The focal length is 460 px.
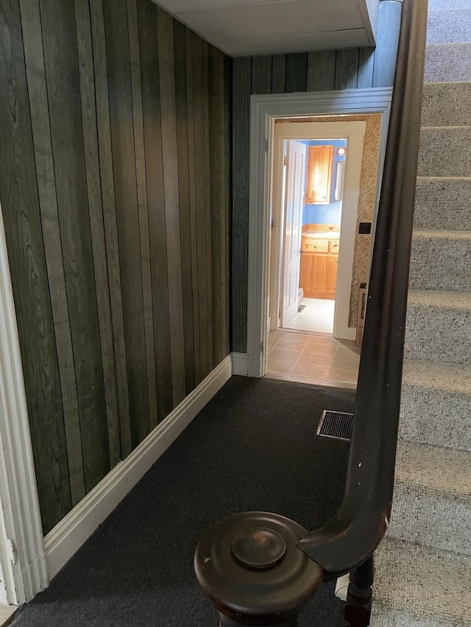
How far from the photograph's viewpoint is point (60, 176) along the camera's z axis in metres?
1.71

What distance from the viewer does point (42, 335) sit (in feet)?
5.50

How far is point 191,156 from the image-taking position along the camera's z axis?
278 centimetres

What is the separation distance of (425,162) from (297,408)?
70.5 inches

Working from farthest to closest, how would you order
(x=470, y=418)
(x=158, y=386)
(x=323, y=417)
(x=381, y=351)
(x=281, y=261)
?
1. (x=281, y=261)
2. (x=323, y=417)
3. (x=158, y=386)
4. (x=470, y=418)
5. (x=381, y=351)

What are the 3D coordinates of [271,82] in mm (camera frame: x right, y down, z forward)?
(251, -1593, 3170)

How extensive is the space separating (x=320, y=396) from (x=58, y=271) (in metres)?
2.29

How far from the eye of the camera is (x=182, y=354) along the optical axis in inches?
113

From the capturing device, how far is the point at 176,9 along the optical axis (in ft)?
7.51

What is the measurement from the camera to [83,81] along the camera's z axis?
5.87 ft

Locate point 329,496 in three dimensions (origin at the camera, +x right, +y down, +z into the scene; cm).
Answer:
(47, 91, 228)

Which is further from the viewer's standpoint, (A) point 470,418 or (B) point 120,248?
(B) point 120,248

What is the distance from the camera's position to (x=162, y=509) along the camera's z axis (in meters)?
2.20

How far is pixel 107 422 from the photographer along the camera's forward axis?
2137 mm

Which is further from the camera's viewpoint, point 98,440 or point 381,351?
point 98,440

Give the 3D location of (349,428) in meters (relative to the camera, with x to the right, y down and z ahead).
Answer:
(0.73, 0.75, 2.97)

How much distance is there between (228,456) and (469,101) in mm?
2309

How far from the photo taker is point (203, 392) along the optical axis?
3230 mm

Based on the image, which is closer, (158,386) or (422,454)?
(422,454)

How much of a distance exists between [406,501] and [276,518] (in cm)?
77

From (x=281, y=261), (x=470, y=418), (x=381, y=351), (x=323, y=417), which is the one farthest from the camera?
(x=281, y=261)

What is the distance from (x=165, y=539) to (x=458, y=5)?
12.1 ft

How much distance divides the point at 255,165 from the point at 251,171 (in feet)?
0.16
